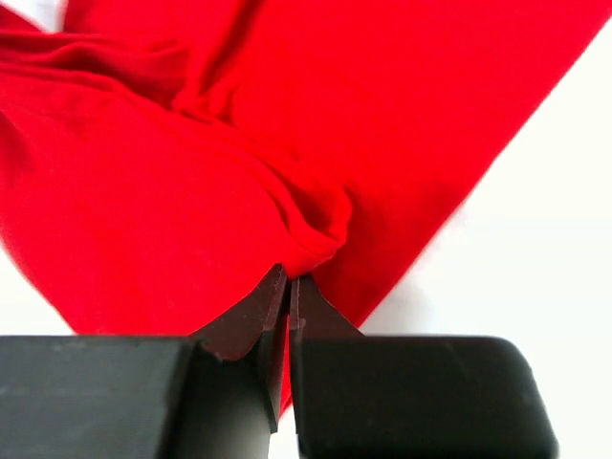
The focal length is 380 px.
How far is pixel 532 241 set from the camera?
0.481ft

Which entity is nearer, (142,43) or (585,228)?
(585,228)

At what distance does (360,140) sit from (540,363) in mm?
121

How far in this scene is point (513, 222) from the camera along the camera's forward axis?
0.148m

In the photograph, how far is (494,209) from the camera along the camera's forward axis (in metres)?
0.149

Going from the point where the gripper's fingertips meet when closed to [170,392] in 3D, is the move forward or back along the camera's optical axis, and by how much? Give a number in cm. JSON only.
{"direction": "back", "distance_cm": 11.4}

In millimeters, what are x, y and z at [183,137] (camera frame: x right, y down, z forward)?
(-59, -47, 178)

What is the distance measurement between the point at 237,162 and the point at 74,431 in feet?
0.491

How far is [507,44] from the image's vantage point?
0.134 metres

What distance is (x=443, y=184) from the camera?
0.152 meters

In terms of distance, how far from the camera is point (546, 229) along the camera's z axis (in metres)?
0.144

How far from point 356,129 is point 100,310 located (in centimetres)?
18.0

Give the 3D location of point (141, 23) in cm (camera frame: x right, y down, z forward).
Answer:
(-8.5, -10.9, 19.1)

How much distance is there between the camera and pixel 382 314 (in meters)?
0.179

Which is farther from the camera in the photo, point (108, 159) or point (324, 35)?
point (108, 159)

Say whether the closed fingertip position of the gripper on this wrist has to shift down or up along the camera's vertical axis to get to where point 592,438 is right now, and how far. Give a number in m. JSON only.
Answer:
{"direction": "down", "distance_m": 0.068}

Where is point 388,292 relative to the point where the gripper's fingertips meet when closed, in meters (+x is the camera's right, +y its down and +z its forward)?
(0.042, 0.008, 0.014)

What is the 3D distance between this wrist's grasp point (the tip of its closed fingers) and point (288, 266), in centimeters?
1.1

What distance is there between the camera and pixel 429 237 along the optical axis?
0.157m

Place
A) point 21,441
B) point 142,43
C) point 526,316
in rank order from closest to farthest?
1. point 21,441
2. point 526,316
3. point 142,43

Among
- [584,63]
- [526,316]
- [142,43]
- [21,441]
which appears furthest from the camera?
[142,43]

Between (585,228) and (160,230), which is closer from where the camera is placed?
(585,228)

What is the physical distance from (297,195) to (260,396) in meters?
0.101

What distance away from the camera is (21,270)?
0.248m

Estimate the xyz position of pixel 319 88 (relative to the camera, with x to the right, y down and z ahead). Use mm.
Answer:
(6, -63, 160)

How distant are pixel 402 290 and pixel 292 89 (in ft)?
0.338
